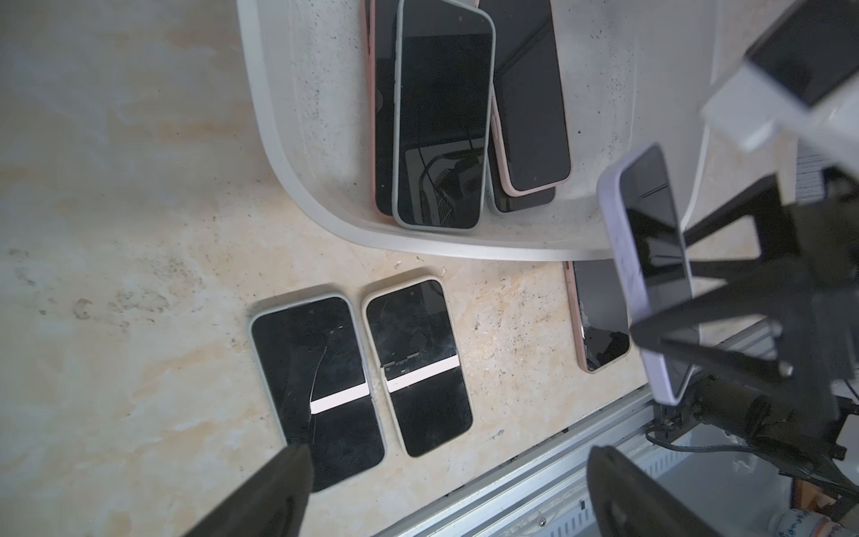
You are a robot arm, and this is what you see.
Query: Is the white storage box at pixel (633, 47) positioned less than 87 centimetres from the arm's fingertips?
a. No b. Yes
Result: b
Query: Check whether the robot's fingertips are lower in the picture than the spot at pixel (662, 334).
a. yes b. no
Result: a
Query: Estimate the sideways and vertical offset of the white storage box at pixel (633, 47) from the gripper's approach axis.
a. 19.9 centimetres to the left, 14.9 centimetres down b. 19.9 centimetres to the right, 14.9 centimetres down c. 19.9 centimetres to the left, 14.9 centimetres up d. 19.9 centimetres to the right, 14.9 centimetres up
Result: d
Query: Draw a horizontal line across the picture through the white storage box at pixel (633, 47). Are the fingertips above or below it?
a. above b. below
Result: b
